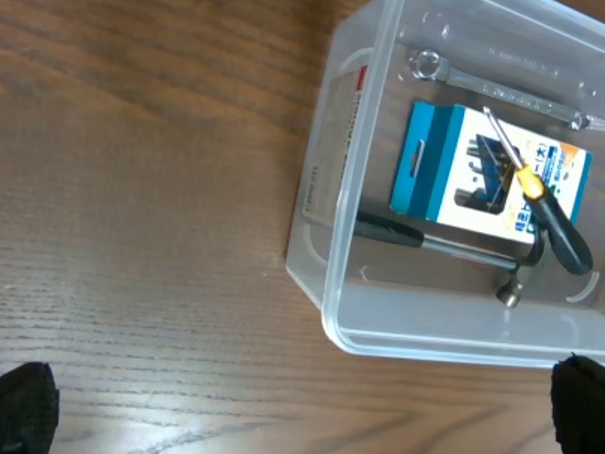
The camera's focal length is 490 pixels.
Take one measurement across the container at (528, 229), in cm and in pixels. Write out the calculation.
Real size ~ 18.6 cm
Edges: (499, 364), (577, 13)
Apparent size = sqrt((577 - 499)**2 + (364 - 13)**2) = 360 px
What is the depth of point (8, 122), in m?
0.24
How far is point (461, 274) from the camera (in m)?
0.36
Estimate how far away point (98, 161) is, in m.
0.26
